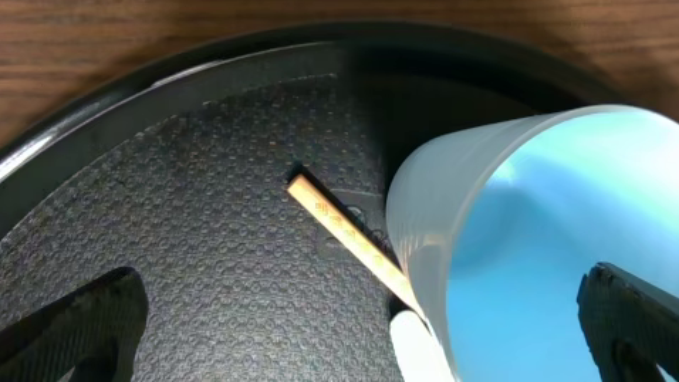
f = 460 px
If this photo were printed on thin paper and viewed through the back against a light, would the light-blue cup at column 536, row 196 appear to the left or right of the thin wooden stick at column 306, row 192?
left
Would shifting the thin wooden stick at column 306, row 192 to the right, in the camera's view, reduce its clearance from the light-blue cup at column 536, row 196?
yes
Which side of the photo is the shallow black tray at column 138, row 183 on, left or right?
left
